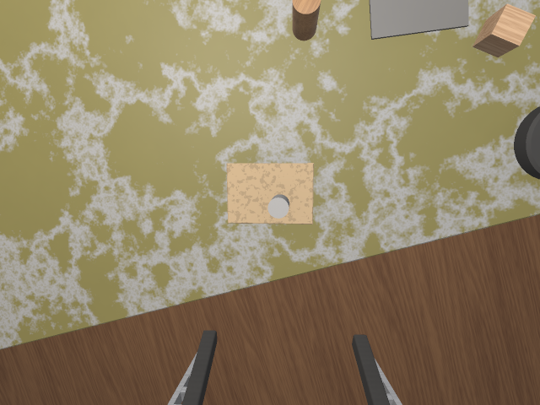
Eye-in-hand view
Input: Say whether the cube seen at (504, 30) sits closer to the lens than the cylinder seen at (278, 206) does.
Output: no
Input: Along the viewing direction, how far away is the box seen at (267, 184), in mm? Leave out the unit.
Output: 268
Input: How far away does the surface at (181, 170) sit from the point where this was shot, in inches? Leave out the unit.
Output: 14.3
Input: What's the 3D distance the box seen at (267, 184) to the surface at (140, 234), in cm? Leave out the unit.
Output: 21.1
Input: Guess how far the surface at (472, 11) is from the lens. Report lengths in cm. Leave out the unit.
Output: 31.3
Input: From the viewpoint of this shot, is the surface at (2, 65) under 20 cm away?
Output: no
